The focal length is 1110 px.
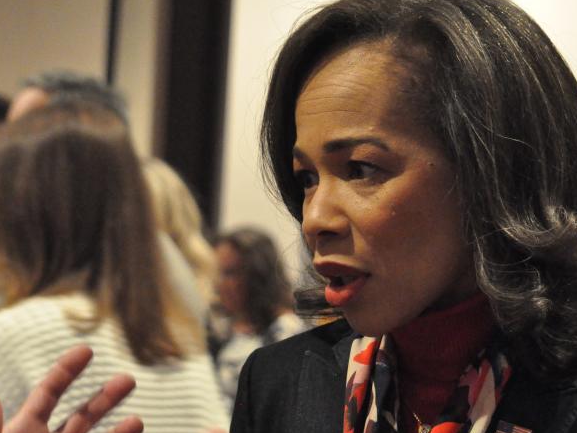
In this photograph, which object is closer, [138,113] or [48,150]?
[48,150]

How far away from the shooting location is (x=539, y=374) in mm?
1425

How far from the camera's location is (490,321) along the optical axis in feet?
4.89

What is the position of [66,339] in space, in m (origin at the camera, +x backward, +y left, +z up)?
(-2.28, 0.46, -0.25)

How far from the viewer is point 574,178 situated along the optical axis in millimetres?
1468

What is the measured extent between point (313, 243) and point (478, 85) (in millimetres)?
291

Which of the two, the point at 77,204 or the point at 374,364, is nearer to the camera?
the point at 374,364

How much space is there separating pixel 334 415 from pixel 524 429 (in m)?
0.27

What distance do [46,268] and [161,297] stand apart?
0.26m

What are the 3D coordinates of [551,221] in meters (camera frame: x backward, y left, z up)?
(-1.43, -0.34, -0.01)

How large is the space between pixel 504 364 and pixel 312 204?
32 cm

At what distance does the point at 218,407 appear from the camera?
2.53m

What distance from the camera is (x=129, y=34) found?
5110 millimetres

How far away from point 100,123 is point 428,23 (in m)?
1.24

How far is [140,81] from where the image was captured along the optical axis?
17.0ft

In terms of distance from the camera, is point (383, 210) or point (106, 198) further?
point (106, 198)

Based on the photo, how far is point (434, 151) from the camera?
1.42 meters

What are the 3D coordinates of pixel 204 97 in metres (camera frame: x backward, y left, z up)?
(-5.29, 0.40, 0.57)

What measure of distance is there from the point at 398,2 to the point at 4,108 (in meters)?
2.73

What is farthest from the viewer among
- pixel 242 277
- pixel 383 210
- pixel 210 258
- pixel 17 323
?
pixel 242 277

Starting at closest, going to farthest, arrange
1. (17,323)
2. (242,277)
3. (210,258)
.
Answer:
1. (17,323)
2. (210,258)
3. (242,277)

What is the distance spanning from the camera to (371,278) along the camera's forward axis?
55.0 inches

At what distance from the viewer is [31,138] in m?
2.50
